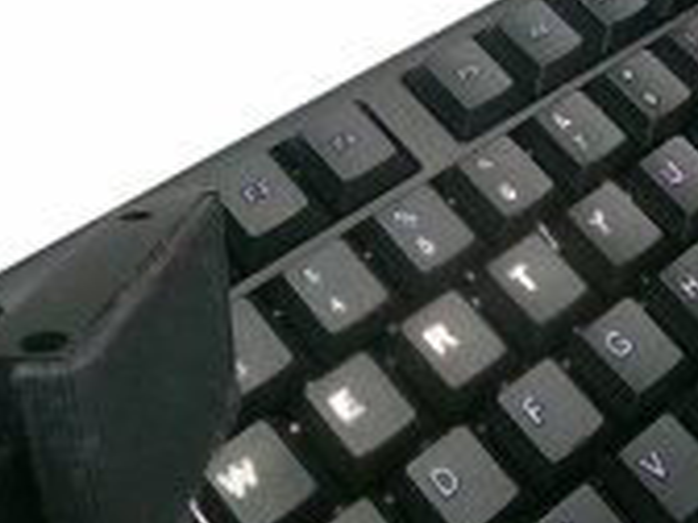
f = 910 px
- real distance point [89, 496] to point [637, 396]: 93 millimeters
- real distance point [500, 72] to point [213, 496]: 95 millimeters
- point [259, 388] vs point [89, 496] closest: point [89, 496]
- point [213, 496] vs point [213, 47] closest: point [213, 496]
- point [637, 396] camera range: 141 millimeters
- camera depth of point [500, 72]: 173 millimeters
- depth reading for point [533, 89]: 176 millimeters
